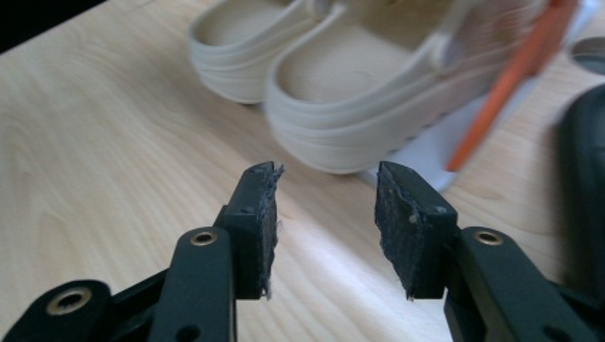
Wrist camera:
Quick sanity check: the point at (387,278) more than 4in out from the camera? Yes.
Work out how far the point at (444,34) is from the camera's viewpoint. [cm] The camera is 16.1cm from the point at (444,34).
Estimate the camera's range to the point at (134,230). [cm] Estimated at 21.4cm.
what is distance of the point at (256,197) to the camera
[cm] It's 8.2cm away.
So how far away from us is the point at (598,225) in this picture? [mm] Depth: 145mm.
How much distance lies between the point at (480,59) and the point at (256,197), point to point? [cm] The distance is about 18.0cm.
